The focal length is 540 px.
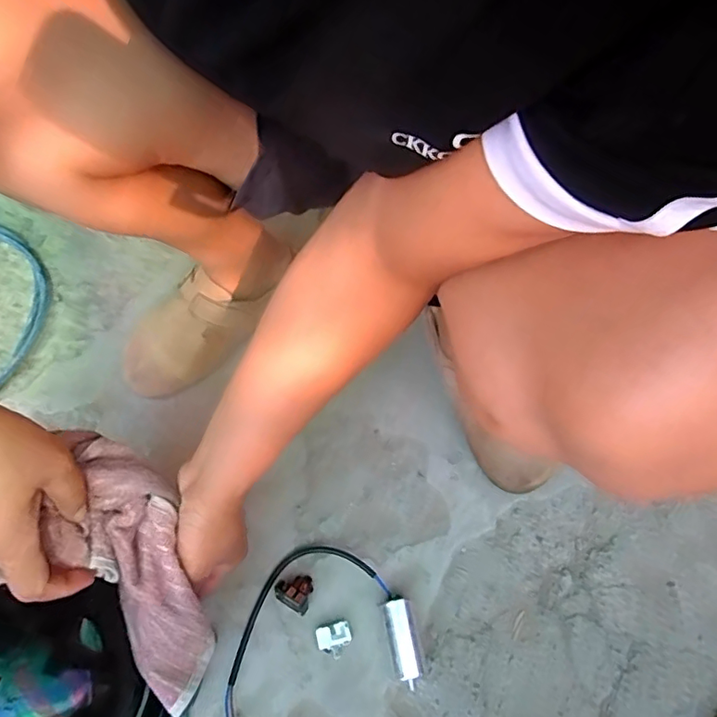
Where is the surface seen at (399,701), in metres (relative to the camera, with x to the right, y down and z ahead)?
(0.037, 0.315, 0.477)

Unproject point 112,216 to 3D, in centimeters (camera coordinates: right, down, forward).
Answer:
(-14.6, -8.3, 32.3)

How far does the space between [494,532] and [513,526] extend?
2.3 cm

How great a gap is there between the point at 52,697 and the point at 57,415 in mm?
305

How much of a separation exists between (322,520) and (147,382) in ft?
0.792

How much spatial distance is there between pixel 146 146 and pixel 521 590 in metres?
0.507

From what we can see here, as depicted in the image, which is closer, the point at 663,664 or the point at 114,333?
the point at 663,664

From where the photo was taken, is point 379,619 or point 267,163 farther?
point 379,619

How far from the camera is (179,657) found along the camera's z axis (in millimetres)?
373

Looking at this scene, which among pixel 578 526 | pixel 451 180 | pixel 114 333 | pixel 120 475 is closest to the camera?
pixel 451 180

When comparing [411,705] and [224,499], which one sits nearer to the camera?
[224,499]

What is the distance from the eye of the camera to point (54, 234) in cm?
72.9

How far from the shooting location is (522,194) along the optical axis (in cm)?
20.3

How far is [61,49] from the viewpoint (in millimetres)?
245

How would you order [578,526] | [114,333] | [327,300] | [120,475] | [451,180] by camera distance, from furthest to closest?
[114,333], [578,526], [120,475], [327,300], [451,180]

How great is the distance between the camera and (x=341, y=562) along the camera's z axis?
1.734 ft

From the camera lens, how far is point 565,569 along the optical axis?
1.808 feet

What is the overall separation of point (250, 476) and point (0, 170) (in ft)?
0.768

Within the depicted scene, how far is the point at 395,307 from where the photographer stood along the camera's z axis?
328mm

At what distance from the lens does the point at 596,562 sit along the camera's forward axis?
55.5 cm

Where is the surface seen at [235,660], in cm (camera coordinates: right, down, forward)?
(-11.5, 28.3, 48.7)

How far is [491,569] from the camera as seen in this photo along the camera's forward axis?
1.777 feet

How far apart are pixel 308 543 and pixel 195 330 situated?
10.18 inches
